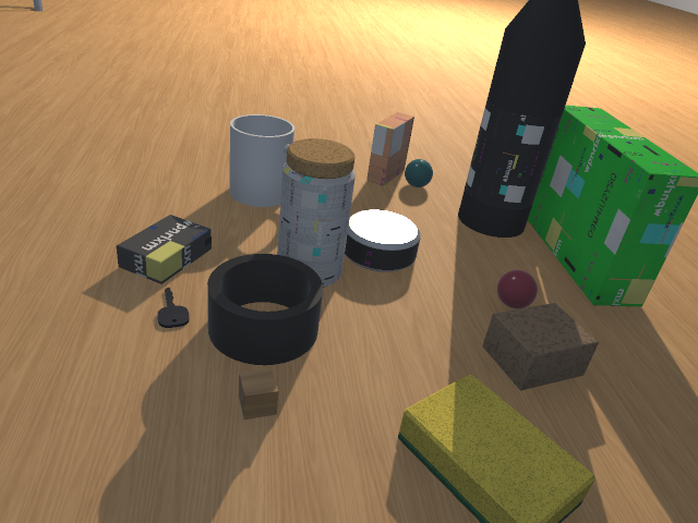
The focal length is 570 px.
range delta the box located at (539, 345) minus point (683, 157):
-60.8 centimeters
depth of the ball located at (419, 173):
78.6 centimeters
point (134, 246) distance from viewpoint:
54.9 centimeters
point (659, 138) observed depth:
116.6 centimeters
